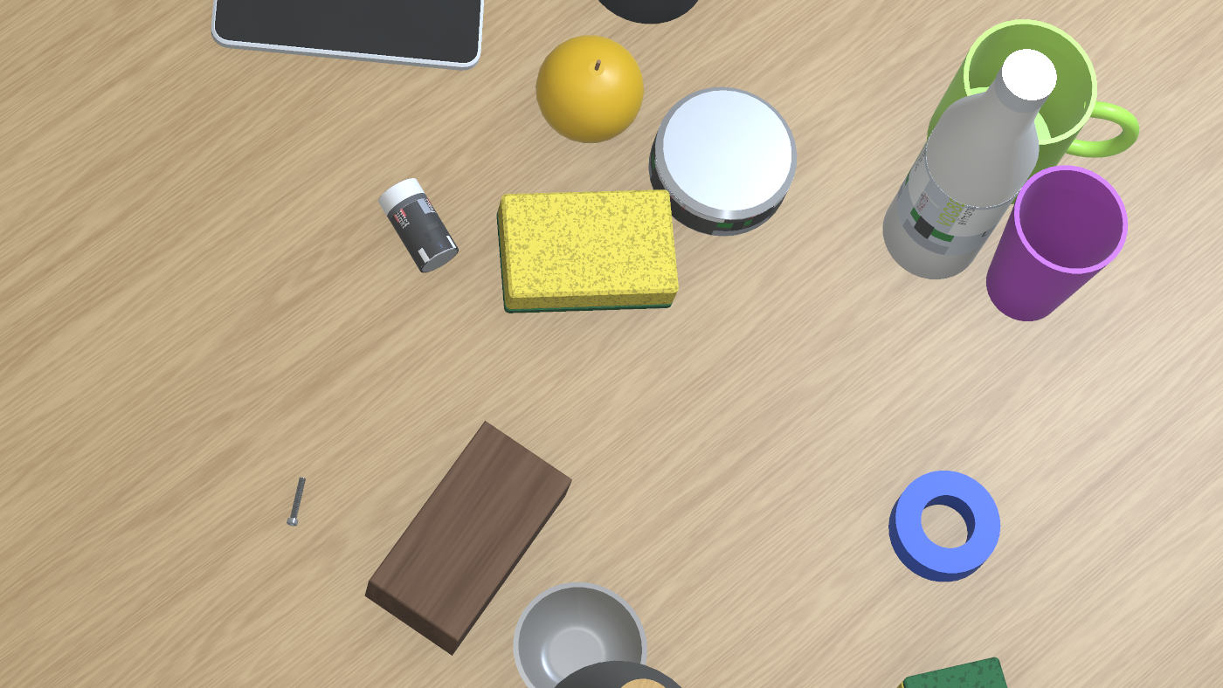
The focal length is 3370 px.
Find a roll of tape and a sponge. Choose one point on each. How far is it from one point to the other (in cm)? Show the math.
Roll of tape: at (962, 501), depth ~ 195.0 cm
Sponge: at (587, 251), depth ~ 195.8 cm
Difference across the image ~ 26.1 cm
Depth difference = 195.8 - 195.0 = 0.8 cm
Distance = sqrt(difference across the image**2 + depth difference**2) = sqrt(26.1**2 + 0.8**2) = 26.1 cm
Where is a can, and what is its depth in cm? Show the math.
Position in the image: (723, 161)
Edge pixels: (692, 229), (752, 93)
Apparent size = sqrt((752 - 692)**2 + (229 - 93)**2) = 149 px
Actual size ~ 8.9 cm
Distance from the camera = focal length * actual size / apparent size = 3370 * 8.9 / 149 = 201.3 cm
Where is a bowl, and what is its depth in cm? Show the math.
Position in the image: (575, 633)
Edge pixels: (514, 646), (637, 616)
Apparent size = sqrt((637 - 514)**2 + (646 - 616)**2) = 127 px
Actual size ~ 7.2 cm
Distance from the camera = focal length * actual size / apparent size = 3370 * 7.2 / 127 = 191.1 cm
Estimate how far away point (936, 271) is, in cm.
200.3
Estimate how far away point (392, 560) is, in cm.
187.3
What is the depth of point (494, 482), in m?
1.90
